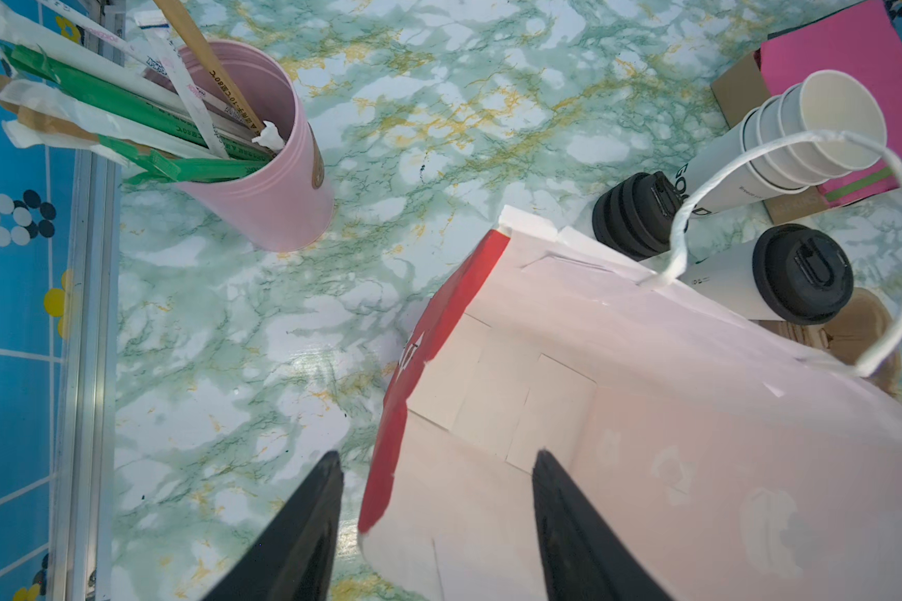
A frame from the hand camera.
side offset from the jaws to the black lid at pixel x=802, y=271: Right by 33 centimetres
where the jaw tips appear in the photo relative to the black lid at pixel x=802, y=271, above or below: Below
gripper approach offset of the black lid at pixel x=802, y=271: 21 centimetres
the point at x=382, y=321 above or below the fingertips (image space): Above
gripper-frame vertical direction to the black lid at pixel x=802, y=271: Down
